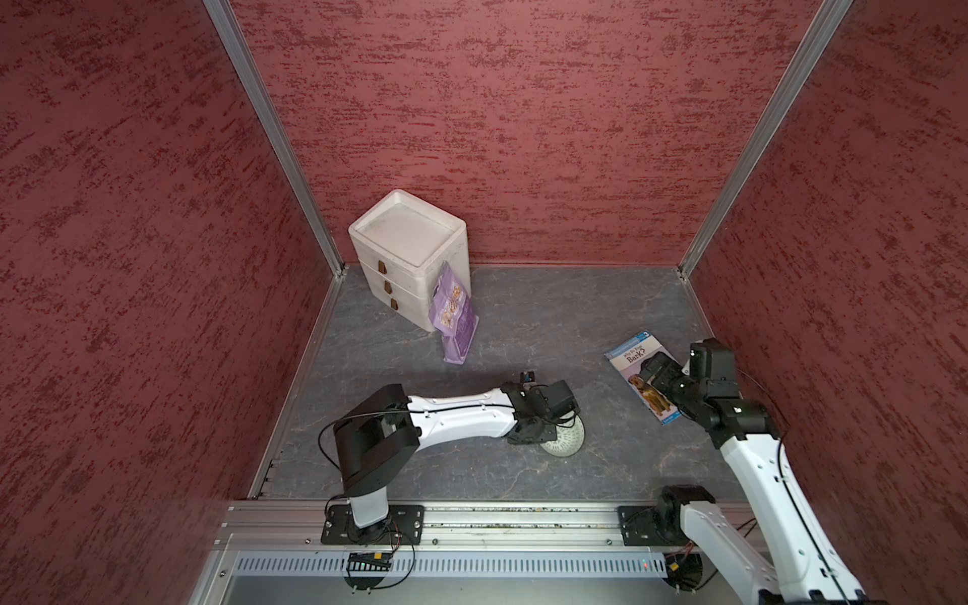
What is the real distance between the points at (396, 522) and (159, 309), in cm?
58.4
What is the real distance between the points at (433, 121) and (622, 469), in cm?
93.2
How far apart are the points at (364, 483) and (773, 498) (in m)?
0.504
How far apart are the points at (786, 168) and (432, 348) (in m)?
0.984
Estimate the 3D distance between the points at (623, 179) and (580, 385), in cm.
57.9
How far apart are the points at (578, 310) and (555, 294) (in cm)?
8.9
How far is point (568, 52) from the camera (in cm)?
77.3
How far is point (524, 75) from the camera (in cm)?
80.9
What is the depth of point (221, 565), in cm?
70.9
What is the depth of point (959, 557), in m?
0.533
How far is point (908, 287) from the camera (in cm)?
59.9
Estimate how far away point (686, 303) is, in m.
1.155
